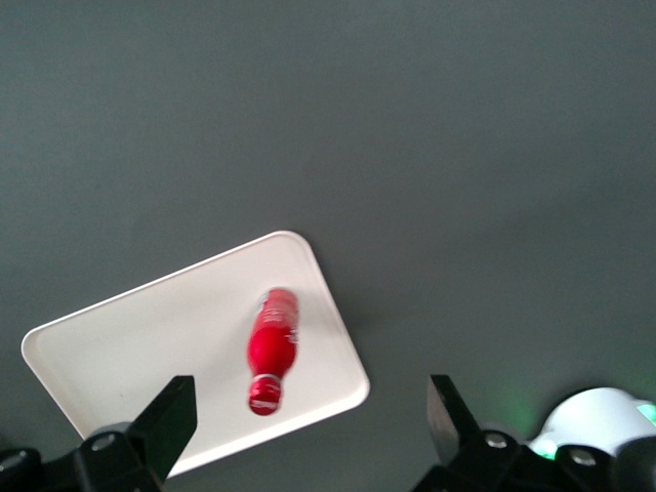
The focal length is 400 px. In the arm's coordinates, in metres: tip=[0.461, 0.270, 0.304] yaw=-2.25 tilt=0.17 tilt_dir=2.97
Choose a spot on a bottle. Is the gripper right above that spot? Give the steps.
Bottle: at (272, 347)
Where the gripper would land: (302, 219)
Error right in the image: about -0.031 m
Error up in the image: about -0.080 m
Image right, in the arm's axes = (cos(yaw), sin(yaw)) = (cos(-2.25), sin(-2.25)) = (-0.628, -0.778)
Image up, in the arm's axes = (-sin(yaw), cos(yaw)) = (0.778, -0.628)
Move = error right * image right + error up * image up = -0.031 * (-0.628, -0.778) + (-0.080) * (0.778, -0.628) = (-0.043, 0.074) m
New position = tip + move = (0.461, 0.270) + (-0.043, 0.074) = (0.418, 0.344) m
Length of the move = sqrt((-0.043)^2 + 0.074^2) = 0.086 m
Lined up (within 0.02 m)? 0.086 >= 0.02, so no
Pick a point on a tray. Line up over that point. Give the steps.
Tray: at (133, 360)
Where the gripper would land: (302, 219)
Error right in the image: about -0.215 m
Error up in the image: about -0.166 m
Image right, in the arm's axes = (cos(yaw), sin(yaw)) = (cos(-2.25), sin(-2.25)) = (-0.628, -0.778)
Image up, in the arm's axes = (-sin(yaw), cos(yaw)) = (0.778, -0.628)
Move = error right * image right + error up * image up = -0.215 * (-0.628, -0.778) + (-0.166) * (0.778, -0.628) = (0.006, 0.272) m
New position = tip + move = (0.461, 0.270) + (0.006, 0.272) = (0.467, 0.542) m
Length of the move = sqrt(0.006^2 + 0.272^2) = 0.272 m
Lined up already (within 0.02 m)? 0.272 >= 0.02, so no
